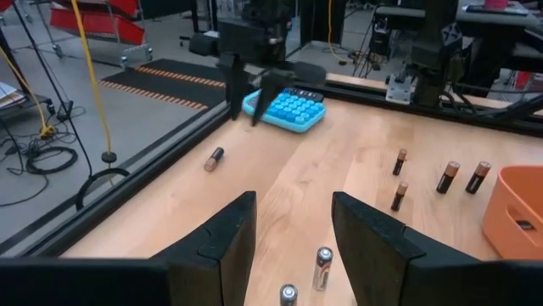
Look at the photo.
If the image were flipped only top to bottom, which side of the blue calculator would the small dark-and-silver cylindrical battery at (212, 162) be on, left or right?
left

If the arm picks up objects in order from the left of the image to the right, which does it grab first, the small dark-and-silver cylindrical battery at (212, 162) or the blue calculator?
the small dark-and-silver cylindrical battery

